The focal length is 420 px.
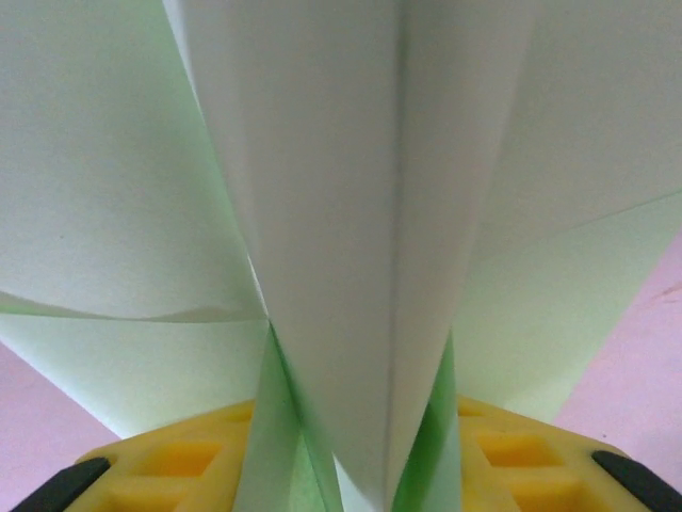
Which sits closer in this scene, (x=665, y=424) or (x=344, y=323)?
(x=344, y=323)

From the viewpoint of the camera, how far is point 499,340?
0.101m

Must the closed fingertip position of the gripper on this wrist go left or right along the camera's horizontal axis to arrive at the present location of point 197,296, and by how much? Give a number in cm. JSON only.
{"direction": "left", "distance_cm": 3.3}

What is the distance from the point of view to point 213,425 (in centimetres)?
7.5

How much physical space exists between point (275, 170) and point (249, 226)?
0.012 m

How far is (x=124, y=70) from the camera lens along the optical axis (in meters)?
0.076

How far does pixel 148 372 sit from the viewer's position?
0.097m

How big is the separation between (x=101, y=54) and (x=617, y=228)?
0.111m

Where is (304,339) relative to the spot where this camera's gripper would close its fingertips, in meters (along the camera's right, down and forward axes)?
(-0.009, -0.018, -0.011)

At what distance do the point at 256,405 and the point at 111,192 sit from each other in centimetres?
5.1

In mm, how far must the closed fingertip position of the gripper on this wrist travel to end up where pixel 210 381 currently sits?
33

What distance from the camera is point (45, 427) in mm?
90

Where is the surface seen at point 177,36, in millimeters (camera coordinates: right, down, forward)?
(-29, -38, 73)

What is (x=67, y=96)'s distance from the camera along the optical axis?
0.252 feet

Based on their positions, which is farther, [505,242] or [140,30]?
[505,242]

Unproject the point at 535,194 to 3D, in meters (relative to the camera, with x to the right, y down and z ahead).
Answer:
(0.043, -0.014, 0.093)

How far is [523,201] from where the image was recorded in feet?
0.308

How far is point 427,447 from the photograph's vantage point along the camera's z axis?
2.96 inches

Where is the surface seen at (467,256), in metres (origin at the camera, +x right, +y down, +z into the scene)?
(0.028, 0.000, 0.094)

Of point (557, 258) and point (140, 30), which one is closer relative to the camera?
point (140, 30)

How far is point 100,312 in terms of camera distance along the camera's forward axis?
0.092 metres

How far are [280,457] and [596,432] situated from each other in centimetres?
7.6

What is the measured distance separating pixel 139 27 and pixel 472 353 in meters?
0.097
